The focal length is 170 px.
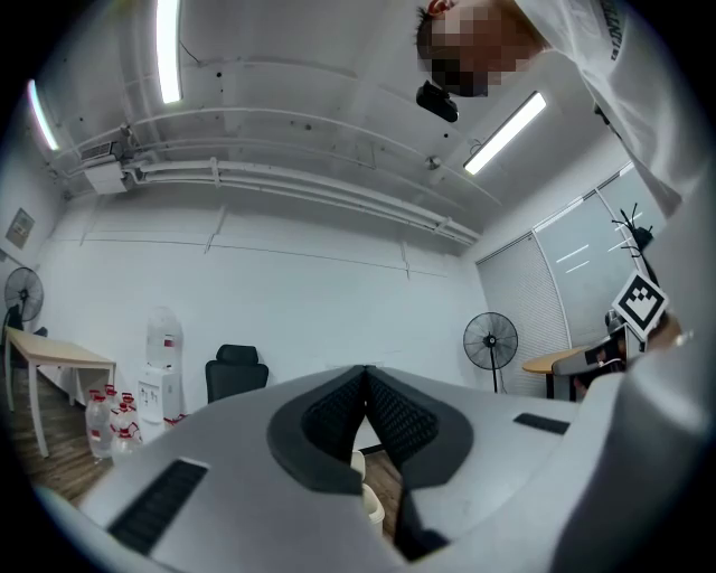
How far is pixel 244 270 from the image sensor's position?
153.3cm

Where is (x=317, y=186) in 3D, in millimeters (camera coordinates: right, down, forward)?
(-502, -1112, 1722)

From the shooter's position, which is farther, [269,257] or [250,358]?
[269,257]

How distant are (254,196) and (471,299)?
12.232 ft

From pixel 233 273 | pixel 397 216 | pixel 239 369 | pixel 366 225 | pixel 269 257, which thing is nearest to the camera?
pixel 239 369

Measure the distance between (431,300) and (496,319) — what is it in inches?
38.90

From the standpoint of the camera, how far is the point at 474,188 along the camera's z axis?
8.669 feet

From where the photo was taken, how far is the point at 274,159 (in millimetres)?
1960

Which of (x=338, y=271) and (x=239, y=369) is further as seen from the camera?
(x=338, y=271)

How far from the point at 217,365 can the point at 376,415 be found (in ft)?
5.364

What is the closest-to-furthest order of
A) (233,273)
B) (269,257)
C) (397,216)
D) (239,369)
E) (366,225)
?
(239,369)
(233,273)
(269,257)
(397,216)
(366,225)

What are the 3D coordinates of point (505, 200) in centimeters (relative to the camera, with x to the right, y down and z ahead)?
(239.5, -139.7, 214.2)

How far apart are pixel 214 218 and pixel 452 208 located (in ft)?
13.303

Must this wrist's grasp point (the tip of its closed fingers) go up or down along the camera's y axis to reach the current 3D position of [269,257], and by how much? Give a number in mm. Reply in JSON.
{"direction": "up", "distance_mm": 340}

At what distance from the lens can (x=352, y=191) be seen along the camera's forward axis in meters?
1.729

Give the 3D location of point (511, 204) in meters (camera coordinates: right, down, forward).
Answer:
(2.423, -1.296, 2.035)

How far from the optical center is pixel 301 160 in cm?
207.3

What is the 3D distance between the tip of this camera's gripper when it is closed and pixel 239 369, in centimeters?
158.3

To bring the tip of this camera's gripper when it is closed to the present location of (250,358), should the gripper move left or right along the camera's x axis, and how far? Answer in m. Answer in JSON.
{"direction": "left", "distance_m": 0.954}

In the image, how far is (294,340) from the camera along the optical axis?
1.490 meters

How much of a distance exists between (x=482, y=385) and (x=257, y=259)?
11.896ft

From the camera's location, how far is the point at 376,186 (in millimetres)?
2612

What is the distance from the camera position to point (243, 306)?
55.66 inches

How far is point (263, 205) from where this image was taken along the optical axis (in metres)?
1.904

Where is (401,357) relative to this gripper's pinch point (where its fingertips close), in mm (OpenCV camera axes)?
(448, 793, 1722)

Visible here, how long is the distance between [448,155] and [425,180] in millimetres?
591

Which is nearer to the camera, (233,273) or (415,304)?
(233,273)
